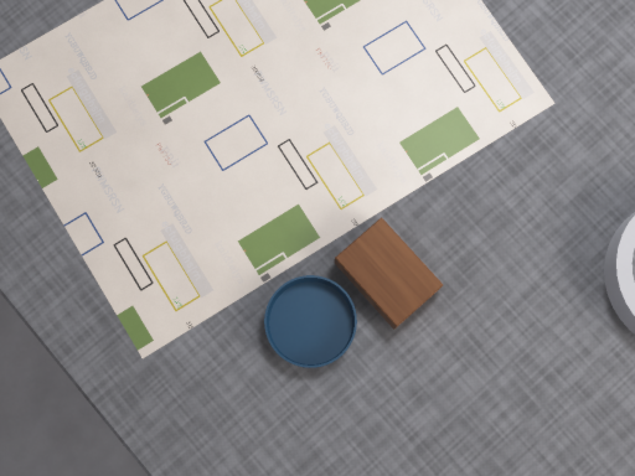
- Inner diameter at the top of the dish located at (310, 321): 51 millimeters
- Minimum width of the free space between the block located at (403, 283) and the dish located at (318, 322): 8 millimeters
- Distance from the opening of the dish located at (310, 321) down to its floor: 9 millimeters
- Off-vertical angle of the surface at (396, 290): 90°
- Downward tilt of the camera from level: 79°
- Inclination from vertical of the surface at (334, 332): 90°
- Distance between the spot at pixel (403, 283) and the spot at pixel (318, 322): 56 millimeters
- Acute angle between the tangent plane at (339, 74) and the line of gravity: 90°
